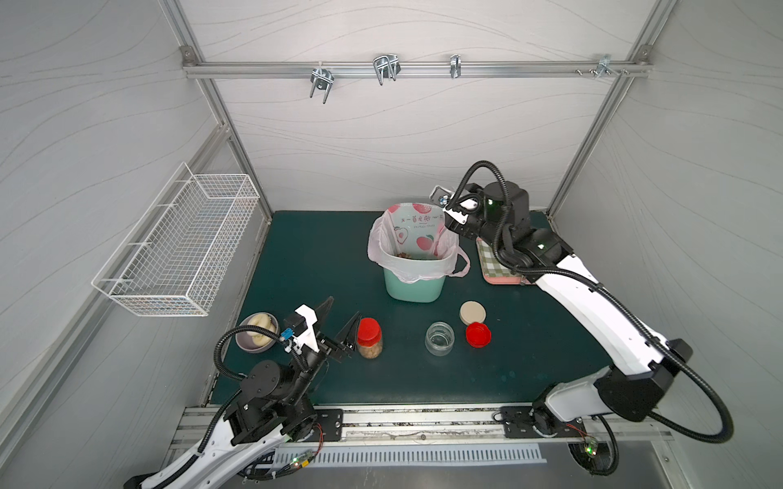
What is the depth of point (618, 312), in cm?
43.7
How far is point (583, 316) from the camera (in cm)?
45.6
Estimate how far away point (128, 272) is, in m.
0.58
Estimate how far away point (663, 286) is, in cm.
76.2
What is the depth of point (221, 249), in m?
0.65
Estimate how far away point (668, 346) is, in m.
0.42
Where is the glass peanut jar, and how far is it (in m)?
(440, 336), 0.904 m
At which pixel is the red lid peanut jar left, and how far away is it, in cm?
(368, 338), 77.0 cm
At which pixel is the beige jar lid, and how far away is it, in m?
(472, 311), 0.942 m
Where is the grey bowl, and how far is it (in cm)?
(246, 342), 85.4 cm
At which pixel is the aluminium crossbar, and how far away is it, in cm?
(573, 69), 81.3 cm
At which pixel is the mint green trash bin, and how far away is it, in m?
(430, 289), 0.933 m
